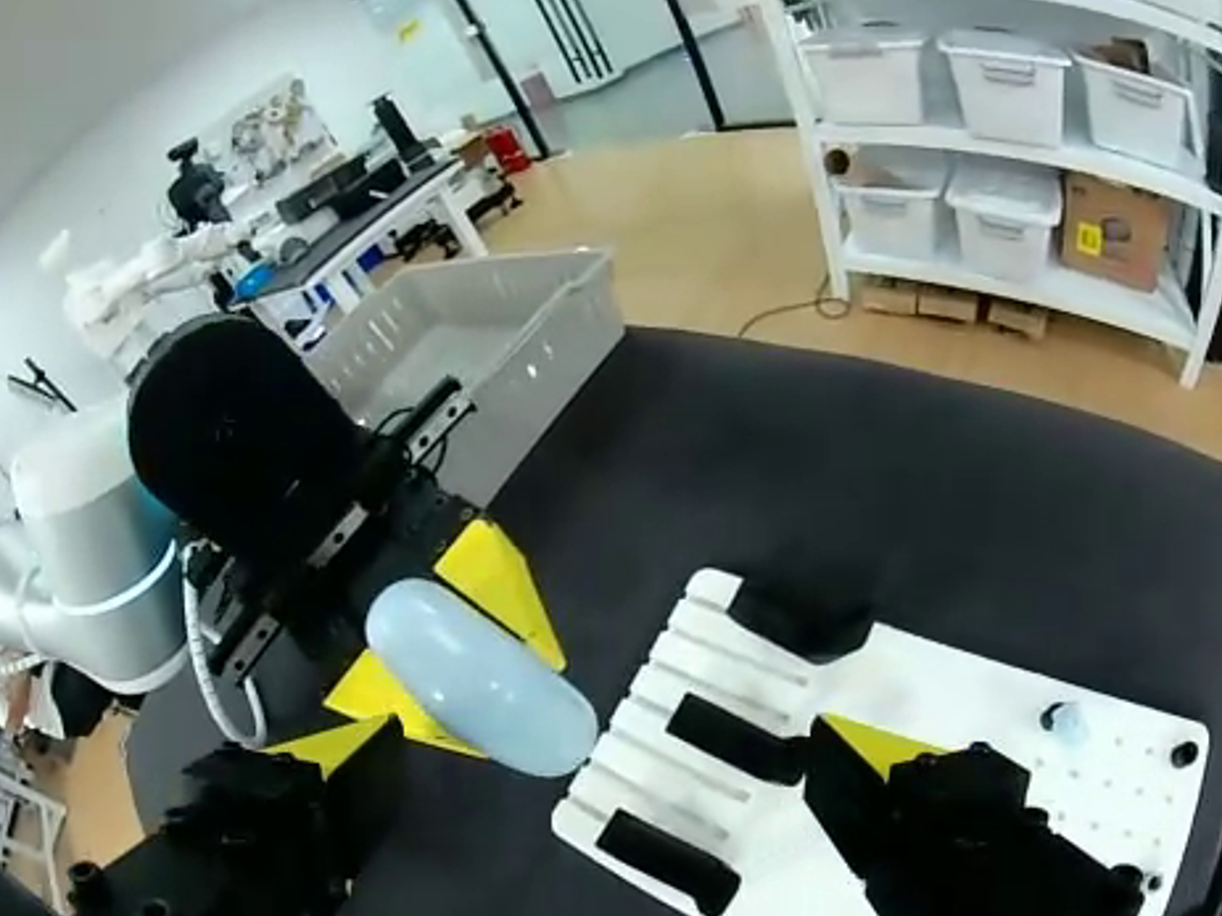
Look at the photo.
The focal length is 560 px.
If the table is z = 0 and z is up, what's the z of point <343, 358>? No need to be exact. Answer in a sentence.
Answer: Relative to the table, the height of point <343, 358> is 0.05m.
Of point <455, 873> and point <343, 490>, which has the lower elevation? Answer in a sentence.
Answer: The one that's lower is point <455, 873>.
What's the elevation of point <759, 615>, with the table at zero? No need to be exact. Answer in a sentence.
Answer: Relative to the table, the height of point <759, 615> is 0.03m.
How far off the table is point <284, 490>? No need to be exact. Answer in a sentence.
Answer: Measured up from the table, point <284, 490> is at 0.18m.
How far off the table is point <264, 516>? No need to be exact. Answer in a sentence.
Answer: Relative to the table, the height of point <264, 516> is 0.18m.
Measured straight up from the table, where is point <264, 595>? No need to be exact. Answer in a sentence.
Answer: Relative to the table, the height of point <264, 595> is 0.17m.
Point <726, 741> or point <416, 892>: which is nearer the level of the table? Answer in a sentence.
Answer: The one that's lower is point <416, 892>.
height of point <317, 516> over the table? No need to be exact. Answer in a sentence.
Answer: Relative to the table, the height of point <317, 516> is 0.17m.
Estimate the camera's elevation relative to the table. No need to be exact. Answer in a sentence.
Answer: The lens's height over the table is 0.26m.
